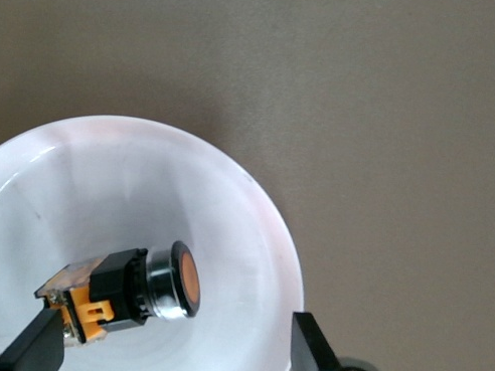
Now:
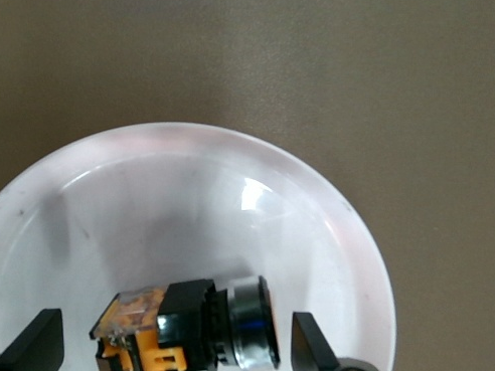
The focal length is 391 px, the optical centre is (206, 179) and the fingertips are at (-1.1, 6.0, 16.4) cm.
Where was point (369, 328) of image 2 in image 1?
[284, 283]
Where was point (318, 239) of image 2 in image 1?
[236, 212]
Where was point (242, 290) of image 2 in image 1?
[159, 252]
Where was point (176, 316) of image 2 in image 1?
[103, 276]
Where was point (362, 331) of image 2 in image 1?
[280, 286]
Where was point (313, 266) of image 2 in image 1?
[235, 234]
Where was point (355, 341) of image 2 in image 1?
[275, 296]
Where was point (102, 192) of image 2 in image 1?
[48, 179]
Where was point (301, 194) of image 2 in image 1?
[217, 174]
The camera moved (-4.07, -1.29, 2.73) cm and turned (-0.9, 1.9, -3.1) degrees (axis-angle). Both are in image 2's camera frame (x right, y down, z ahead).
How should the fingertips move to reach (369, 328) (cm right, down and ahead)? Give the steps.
Same point in image 1: (284, 283)
Lens distortion: small
Without the rotation = (284, 283) rotated by (0.9, -1.9, 3.1) degrees = (265, 280)
Disparity in x = 265 - 369 = -104 px
Pixels from centre = 265 - 206 = 59 px
Depth = (focal length * move right - pixels from centre * move ahead) / disparity = (391 * (-4.07) - 59 * 2.73) / (-104) = (-1591.37 - 161.07) / (-104) = -1752.44 / (-104) = 16.9 cm
Right of the camera = (x - centre x) * depth / focal length = (369 - 206) * 16.9 / 391 = 7.0 cm
Down from the camera = (y - centre y) * depth / focal length = (328 - 179) * 16.9 / 391 = 6.4 cm
From the fingertips = (right, down, depth) - fingertips = (7.0, 6.4, 16.9) - (-1.1, 6.0, 16.4) = (8.1, 0.4, 0.5) cm
Between the fingers? no
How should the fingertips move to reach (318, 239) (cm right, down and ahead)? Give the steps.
Same point in image 1: (236, 212)
Lens distortion: small
Without the rotation = (236, 212) rotated by (0.9, -1.9, 3.1) degrees = (221, 207)
Disparity in x = 221 - 318 = -97 px
Pixels from centre = 221 - 206 = 15 px
Depth = (focal length * move right - pixels from centre * move ahead) / disparity = (391 * (-4.07) - 15 * 2.73) / (-97) = (-1591.37 - 40.95) / (-97) = -1632.32 / (-97) = 16.8 cm
Right of the camera = (x - centre x) * depth / focal length = (318 - 206) * 16.8 / 391 = 4.8 cm
Down from the camera = (y - centre y) * depth / focal length = (239 - 179) * 16.8 / 391 = 2.6 cm
From the fingertips = (right, down, depth) - fingertips = (4.8, 2.6, 16.8) - (-1.1, 6.0, 16.4) = (5.9, -3.4, 0.4) cm
Between the fingers? no
